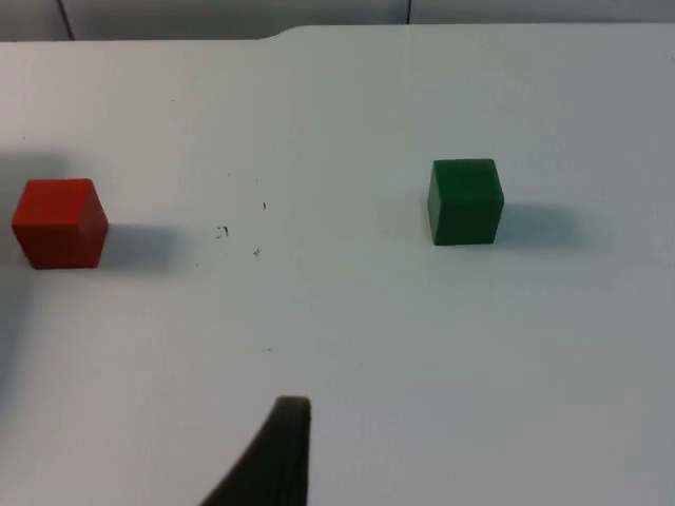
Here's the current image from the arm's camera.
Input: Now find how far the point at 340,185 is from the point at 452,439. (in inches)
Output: Roughly 9.9 in
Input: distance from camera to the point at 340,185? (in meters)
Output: Roughly 0.568 m
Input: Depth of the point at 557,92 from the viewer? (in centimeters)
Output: Roughly 65.4 cm
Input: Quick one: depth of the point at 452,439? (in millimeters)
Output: Roughly 411 mm
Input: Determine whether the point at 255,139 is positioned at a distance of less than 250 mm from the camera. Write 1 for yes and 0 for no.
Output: 0
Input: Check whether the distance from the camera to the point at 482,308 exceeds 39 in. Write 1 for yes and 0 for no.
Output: 0
